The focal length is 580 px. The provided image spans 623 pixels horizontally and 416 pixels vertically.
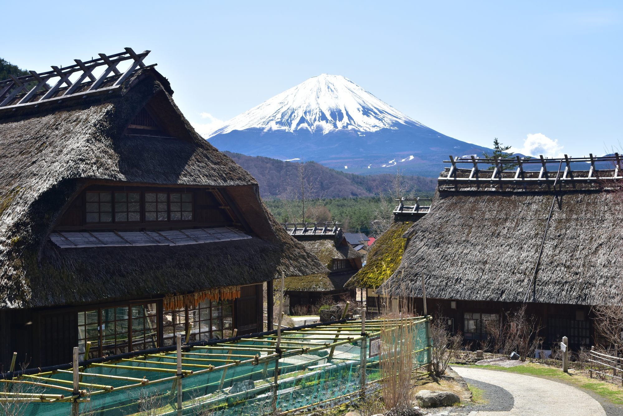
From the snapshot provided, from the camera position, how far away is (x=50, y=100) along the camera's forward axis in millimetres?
15273

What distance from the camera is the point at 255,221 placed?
1656cm

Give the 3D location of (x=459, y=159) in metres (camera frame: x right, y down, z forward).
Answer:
(6.37, -2.07, 24.73)

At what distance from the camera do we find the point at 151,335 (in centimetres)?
1395

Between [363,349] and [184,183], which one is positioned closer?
[363,349]

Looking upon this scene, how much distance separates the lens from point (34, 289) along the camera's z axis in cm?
1041

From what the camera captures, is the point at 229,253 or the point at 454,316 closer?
the point at 229,253

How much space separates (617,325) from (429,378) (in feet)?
20.6

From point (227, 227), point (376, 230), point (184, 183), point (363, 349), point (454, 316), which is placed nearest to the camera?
point (363, 349)

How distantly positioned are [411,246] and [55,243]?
13777mm

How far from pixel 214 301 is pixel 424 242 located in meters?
9.41

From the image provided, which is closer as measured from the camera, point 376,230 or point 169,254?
point 169,254

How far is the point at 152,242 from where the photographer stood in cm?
1380

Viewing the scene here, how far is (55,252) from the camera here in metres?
11.4

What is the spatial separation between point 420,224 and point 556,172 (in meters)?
5.67

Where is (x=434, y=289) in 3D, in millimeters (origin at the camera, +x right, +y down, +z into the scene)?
(4266, 2837, 19953)

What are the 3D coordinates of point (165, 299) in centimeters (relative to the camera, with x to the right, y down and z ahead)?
(-349, 219, 1375)

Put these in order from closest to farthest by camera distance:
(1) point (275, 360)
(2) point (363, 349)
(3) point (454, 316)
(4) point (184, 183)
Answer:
(1) point (275, 360) → (2) point (363, 349) → (4) point (184, 183) → (3) point (454, 316)

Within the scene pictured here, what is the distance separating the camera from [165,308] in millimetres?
13828

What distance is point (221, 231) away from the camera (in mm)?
16125

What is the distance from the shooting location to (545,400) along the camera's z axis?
39.6 feet

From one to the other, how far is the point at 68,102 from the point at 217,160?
4.08 meters

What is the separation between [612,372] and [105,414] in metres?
13.2
